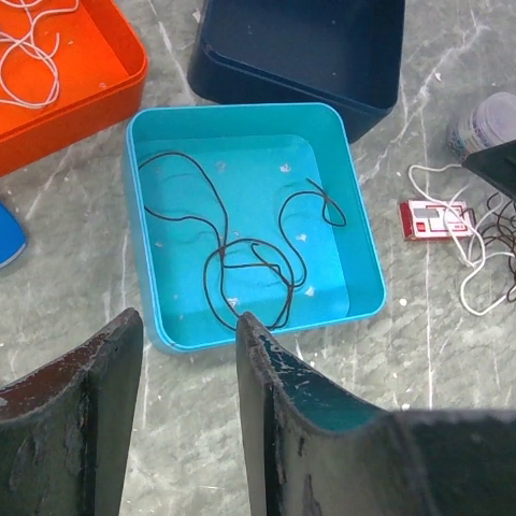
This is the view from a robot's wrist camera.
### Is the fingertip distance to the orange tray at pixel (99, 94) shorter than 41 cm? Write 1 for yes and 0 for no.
1

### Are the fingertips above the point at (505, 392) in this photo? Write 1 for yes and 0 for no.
1

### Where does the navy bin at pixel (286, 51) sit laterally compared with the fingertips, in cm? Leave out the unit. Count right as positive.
+8.2

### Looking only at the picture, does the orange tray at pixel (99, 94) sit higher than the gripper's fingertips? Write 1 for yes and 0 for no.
1

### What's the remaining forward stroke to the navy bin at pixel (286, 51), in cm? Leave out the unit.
37.8

